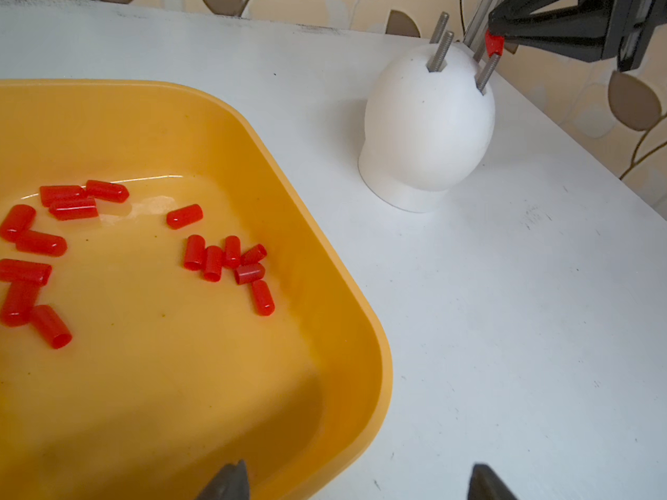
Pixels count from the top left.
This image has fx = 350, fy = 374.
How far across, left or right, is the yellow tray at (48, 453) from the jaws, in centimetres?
13.9 to the left
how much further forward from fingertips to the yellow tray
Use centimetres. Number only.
4.6
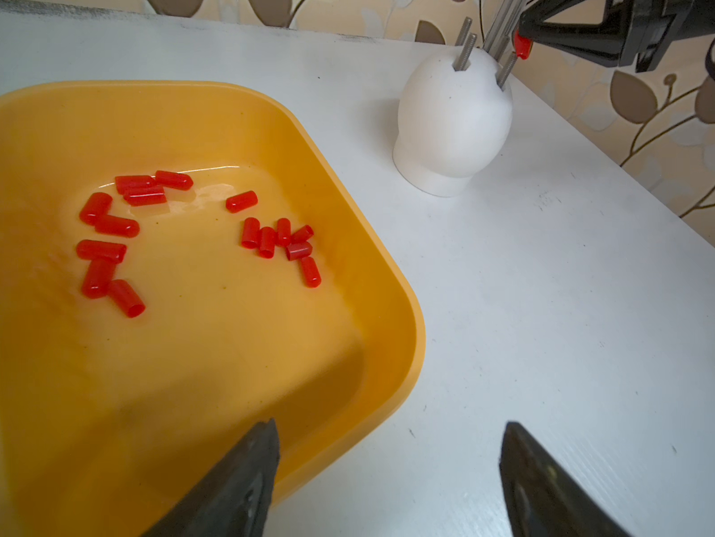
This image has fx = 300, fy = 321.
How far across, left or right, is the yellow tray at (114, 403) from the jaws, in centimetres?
14.1 to the left
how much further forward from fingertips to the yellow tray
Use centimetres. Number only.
4.5
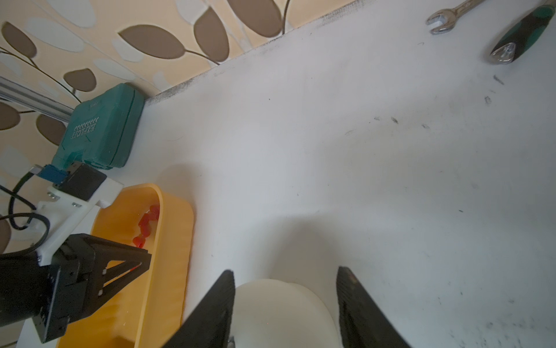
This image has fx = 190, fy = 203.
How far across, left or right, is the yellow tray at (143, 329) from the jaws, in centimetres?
15.4 to the left
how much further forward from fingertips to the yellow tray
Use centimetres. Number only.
5.4
